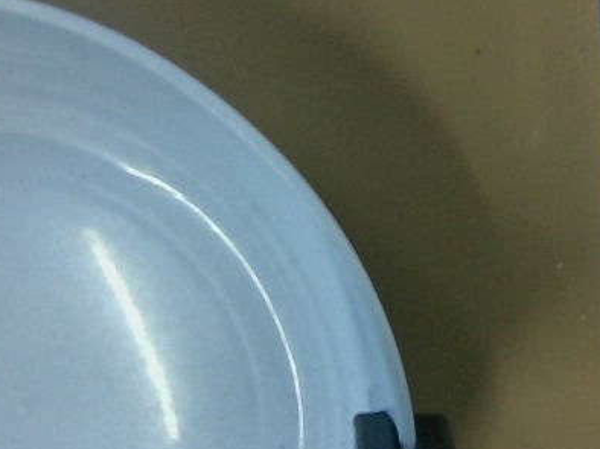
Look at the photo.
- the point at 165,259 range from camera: 18.4 cm.
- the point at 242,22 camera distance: 16.8 cm.
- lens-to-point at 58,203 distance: 18.3 cm.
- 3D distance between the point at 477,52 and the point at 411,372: 8.3 cm.
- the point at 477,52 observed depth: 16.6 cm.
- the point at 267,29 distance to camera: 16.8 cm.
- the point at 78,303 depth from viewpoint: 19.0 cm.
